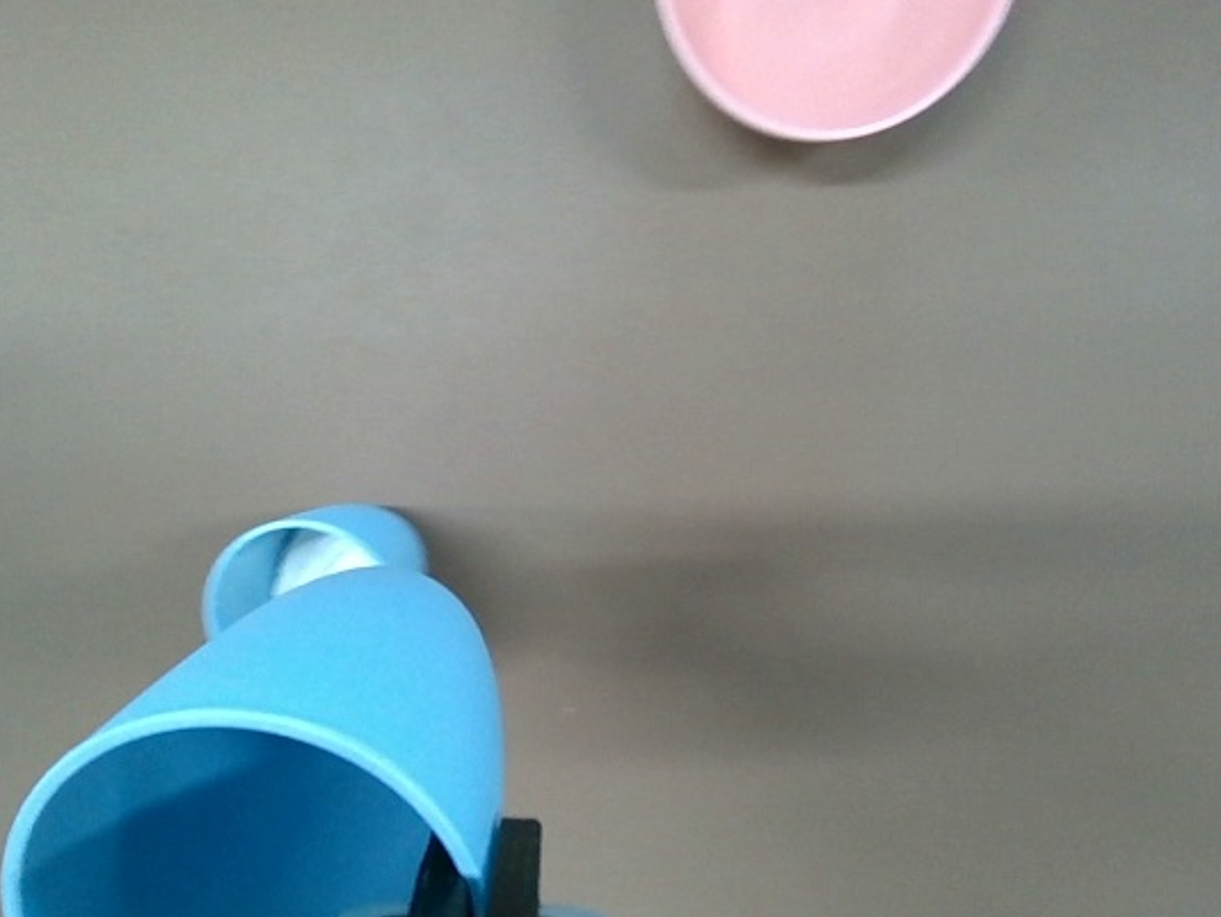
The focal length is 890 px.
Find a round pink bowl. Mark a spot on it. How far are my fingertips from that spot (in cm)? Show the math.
Where the fingertips would meet: at (491, 874), depth ≈ 16.4 cm
Round pink bowl: at (805, 69), depth ≈ 36.8 cm
Ahead = object depth − fingertip depth = 36.8 − 16.4 = 20.4 cm
Right of the fingertips ≈ 11.8 cm
Down from the fingertips ≈ -26.2 cm
Total distance = √(ahead² + right² + down²) = √(20.4² + 11.8² + (-26.2)²) = 35.2 cm
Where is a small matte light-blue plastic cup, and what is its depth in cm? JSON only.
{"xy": [266, 799], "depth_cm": 20.6}
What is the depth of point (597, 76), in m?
0.391
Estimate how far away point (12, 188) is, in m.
0.422
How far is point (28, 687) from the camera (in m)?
0.481
